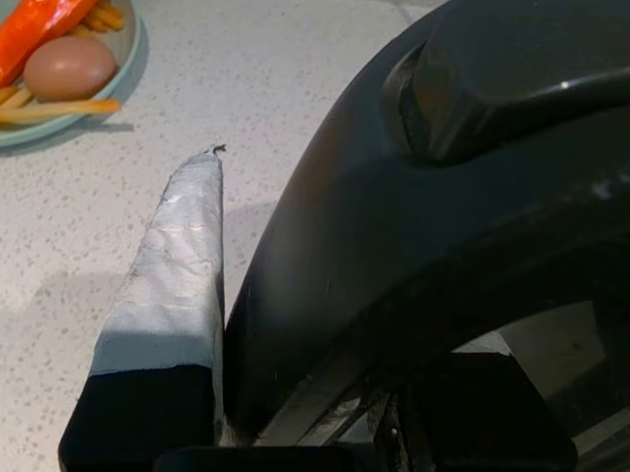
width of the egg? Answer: 5.7 cm.
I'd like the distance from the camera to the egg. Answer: 36.4 cm.
